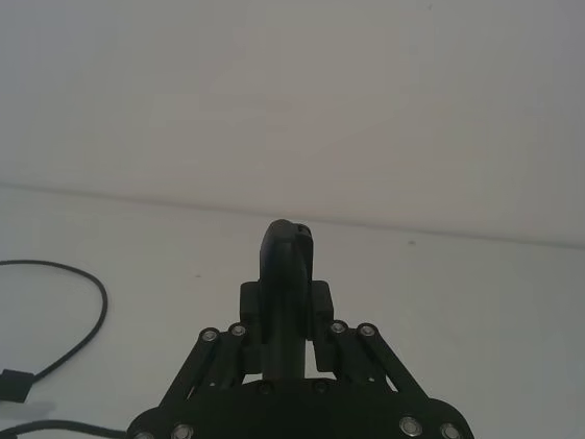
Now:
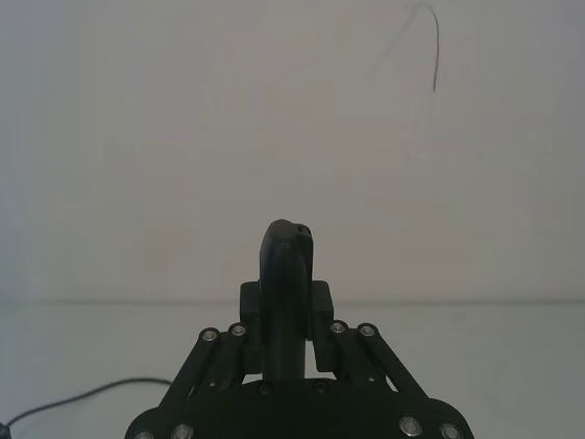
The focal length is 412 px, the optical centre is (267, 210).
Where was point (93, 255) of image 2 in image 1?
[14, 146]
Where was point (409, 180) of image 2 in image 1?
[390, 113]
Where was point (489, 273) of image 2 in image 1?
[450, 226]
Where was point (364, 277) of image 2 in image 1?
[322, 213]
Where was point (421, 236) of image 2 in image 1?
[390, 177]
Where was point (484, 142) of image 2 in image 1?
[477, 83]
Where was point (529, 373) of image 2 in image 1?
[480, 326]
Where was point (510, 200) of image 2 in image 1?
[488, 152]
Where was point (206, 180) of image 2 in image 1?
[164, 75]
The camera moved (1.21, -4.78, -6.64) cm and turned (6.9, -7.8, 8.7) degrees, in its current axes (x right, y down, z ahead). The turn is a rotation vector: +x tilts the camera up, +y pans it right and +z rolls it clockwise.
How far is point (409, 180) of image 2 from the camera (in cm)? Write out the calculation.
In image 1: (390, 113)
Lens distortion: small
Without the rotation = (390, 113) rotated by (-6.9, 7.8, -8.7) degrees = (437, 139)
Shift in y = 139 − 180 = -41 px
Pixels from centre = 139 − 210 = -71 px
Depth = (focal length × move down − pixels from centre × move ahead) ÷ shift = (412 × (-4.78) − (-71) × (-6.64)) ÷ (-41) = (-1969.36 − 471.44) ÷ (-41) = -2440.8 ÷ (-41) = 59.5 cm
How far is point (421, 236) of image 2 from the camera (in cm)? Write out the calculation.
In image 1: (390, 177)
Lens distortion: small
Without the rotation = (390, 177) rotated by (-6.9, 7.8, -8.7) degrees = (450, 203)
Shift in y = 203 − 236 = -33 px
Pixels from centre = 203 − 210 = -7 px
Depth = (focal length × move down − pixels from centre × move ahead) ÷ shift = (412 × (-4.78) − (-7) × (-6.64)) ÷ (-33) = (-1969.36 − 46.48) ÷ (-33) = -2015.84 ÷ (-33) = 61.1 cm
